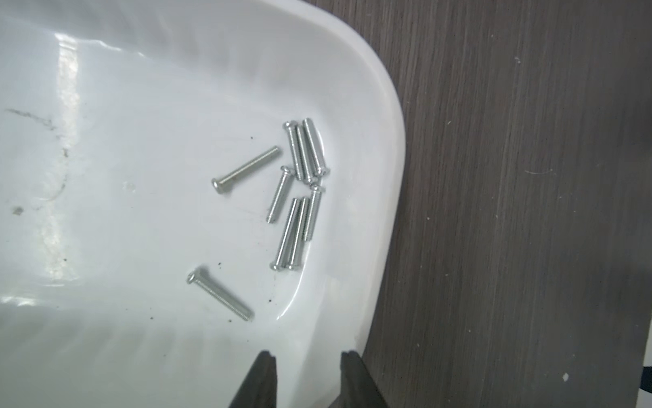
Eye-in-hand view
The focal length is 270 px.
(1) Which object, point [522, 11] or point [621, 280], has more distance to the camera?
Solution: point [621, 280]
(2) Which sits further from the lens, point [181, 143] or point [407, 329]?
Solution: point [407, 329]
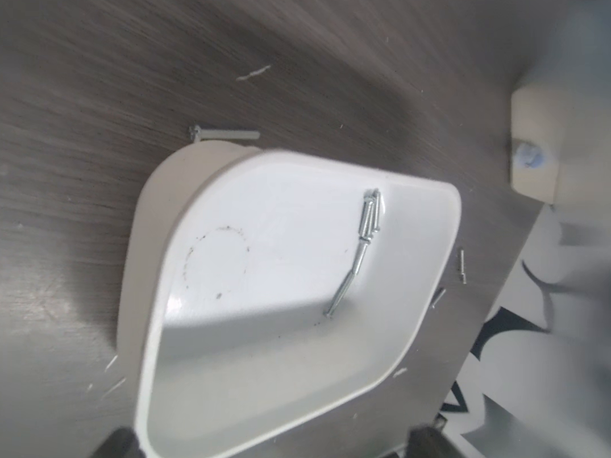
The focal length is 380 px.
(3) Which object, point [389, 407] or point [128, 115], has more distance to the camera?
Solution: point [389, 407]
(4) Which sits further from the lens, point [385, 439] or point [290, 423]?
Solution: point [385, 439]
